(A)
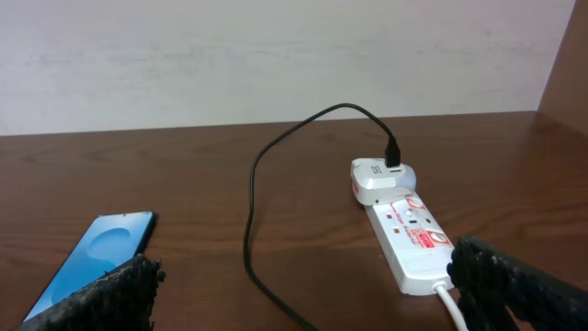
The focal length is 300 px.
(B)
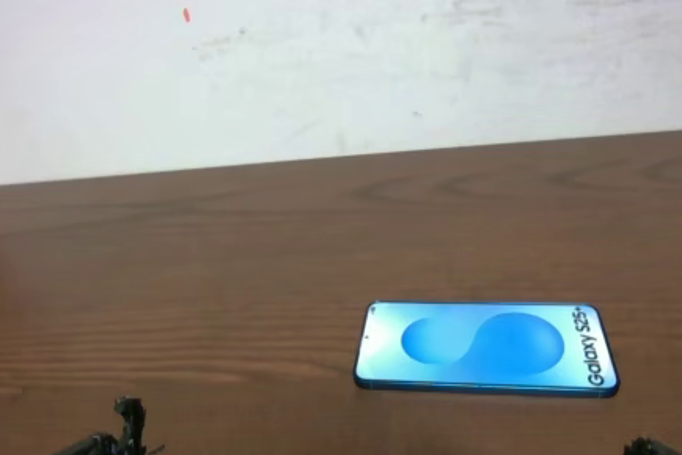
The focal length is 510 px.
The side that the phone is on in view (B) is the right.
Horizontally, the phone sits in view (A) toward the left.
